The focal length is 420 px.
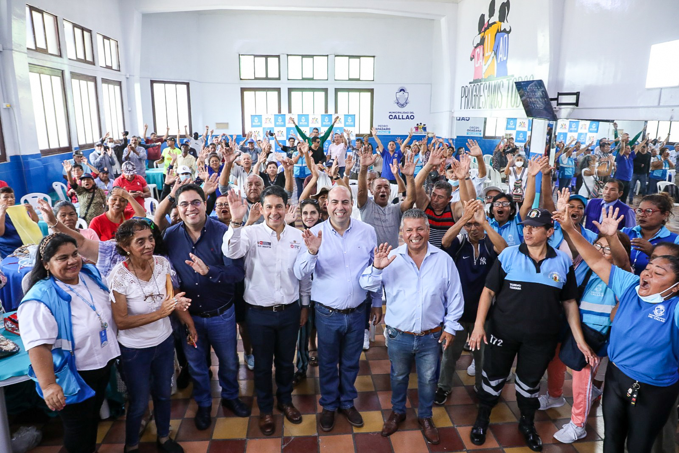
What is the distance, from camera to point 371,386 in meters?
3.54

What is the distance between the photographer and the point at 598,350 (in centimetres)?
267

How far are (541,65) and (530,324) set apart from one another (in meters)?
6.68

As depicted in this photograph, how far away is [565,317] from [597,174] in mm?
3740

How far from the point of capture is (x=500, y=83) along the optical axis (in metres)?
9.37

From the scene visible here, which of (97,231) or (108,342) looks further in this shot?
(97,231)

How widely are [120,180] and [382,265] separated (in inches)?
163

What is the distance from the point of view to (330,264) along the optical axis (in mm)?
2857

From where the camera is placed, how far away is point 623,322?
2297 millimetres

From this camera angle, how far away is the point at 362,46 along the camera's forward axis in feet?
50.3

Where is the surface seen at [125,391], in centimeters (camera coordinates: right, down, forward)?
(-161, 124, 314)

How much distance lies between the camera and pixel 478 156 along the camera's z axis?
456cm

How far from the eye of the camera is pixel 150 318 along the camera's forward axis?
7.97 feet

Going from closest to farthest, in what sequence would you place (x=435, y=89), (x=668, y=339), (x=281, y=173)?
1. (x=668, y=339)
2. (x=281, y=173)
3. (x=435, y=89)

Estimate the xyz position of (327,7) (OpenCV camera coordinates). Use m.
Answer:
(-0.35, -6.34, 12.15)

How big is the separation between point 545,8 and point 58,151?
1018 centimetres

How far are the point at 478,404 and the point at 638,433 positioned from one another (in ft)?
3.90

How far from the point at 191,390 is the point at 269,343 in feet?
3.56

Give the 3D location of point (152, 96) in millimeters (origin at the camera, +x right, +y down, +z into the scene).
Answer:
(-6196, -4314, 13914)

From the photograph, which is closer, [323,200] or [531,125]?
[323,200]

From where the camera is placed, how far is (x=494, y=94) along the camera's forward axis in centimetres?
970

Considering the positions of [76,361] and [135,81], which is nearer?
[76,361]

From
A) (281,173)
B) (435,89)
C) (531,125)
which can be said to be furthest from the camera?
(435,89)
